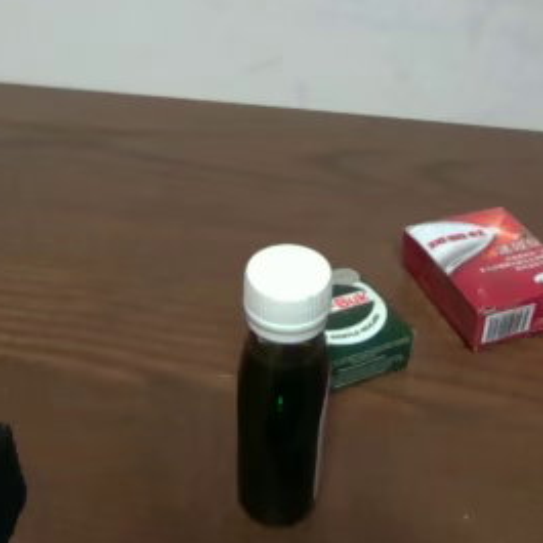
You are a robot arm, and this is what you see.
> Which way, left or right in the camera's view, would the green packet at pixel (367, 330) move if kicked on the side turned toward the small dark bottle at pixel (285, 279)?
a: right b: left
a
> A crop window is centered on the green packet at pixel (367, 330). To re-center it on the small dark bottle at pixel (285, 279), which way should it slide, right or left?
a: right b: left
b
> Which side, left or right, should the arm veer to avoid clipping the red box at pixel (505, 287)?
a: right b: left
b
